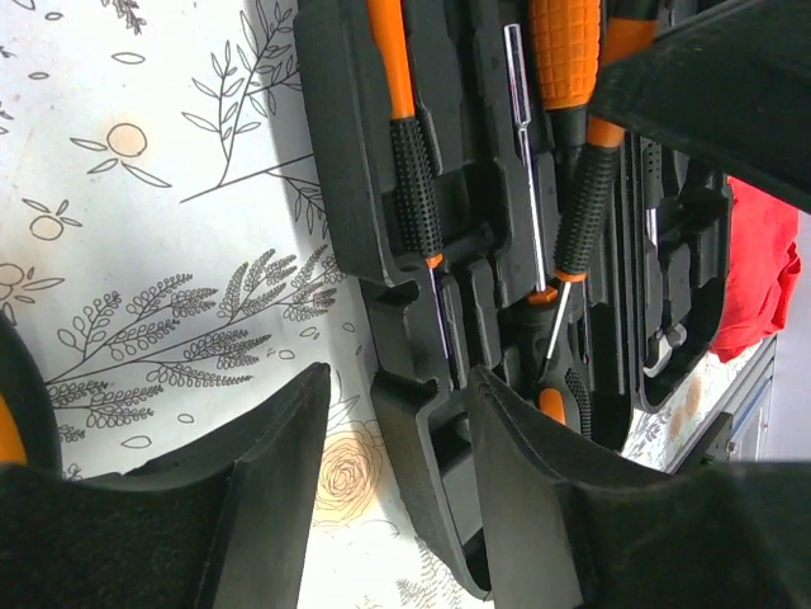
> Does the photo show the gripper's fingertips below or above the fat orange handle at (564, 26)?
below
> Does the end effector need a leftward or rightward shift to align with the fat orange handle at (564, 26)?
right
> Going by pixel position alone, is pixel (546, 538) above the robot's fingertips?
nope
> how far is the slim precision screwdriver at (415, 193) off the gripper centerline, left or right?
0.6 centimetres to the right
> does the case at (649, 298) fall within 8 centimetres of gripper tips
nope
